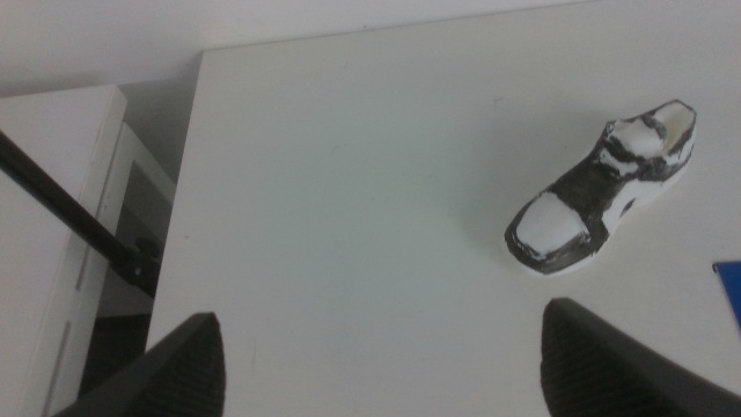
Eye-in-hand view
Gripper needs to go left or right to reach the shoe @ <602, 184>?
Going by the photo, right.
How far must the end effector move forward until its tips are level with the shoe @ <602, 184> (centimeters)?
Estimated 23.0 cm.
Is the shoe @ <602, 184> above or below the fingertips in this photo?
The shoe @ <602, 184> appears above the fingertips in the photo.
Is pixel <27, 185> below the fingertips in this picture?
No.
